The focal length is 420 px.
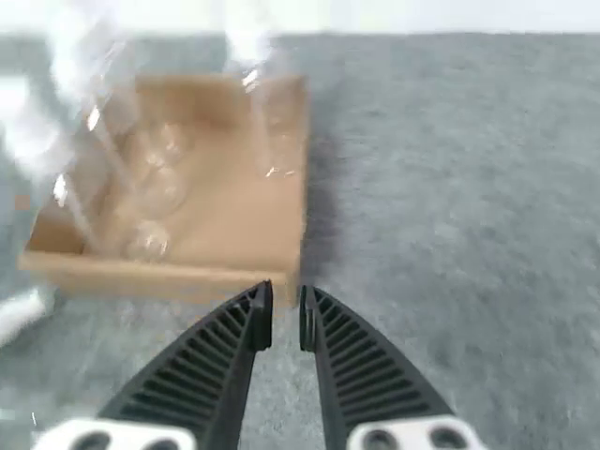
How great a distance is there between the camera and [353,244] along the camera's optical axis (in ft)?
0.952

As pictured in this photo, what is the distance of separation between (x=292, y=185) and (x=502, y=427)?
0.670ft

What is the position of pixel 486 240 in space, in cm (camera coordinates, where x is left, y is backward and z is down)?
(-12.0, -28.7, 1.0)

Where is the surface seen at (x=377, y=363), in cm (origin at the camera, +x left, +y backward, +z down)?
(-1.5, -9.6, 3.1)

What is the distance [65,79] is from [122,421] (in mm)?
192

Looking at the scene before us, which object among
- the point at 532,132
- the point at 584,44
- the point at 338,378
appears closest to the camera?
the point at 338,378

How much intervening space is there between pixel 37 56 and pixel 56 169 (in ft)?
1.032

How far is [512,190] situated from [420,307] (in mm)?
116

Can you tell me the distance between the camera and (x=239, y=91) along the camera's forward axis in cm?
31.6

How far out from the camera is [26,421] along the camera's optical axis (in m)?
0.242

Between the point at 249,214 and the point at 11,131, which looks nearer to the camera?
the point at 11,131

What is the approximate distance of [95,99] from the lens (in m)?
0.222

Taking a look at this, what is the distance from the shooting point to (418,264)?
0.280m

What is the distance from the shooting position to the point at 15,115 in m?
0.179

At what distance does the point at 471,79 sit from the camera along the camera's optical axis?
14.57 inches

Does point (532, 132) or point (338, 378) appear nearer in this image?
point (338, 378)

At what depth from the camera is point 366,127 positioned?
34.6 cm

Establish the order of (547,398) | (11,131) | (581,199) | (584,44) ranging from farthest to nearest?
(584,44), (581,199), (547,398), (11,131)

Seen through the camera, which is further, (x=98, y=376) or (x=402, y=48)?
(x=402, y=48)

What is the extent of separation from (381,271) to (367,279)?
1.1cm

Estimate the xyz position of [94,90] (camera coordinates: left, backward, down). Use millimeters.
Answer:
(111, -218, -70)

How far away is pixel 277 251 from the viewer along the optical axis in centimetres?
28.9

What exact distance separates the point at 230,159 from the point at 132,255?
104 millimetres
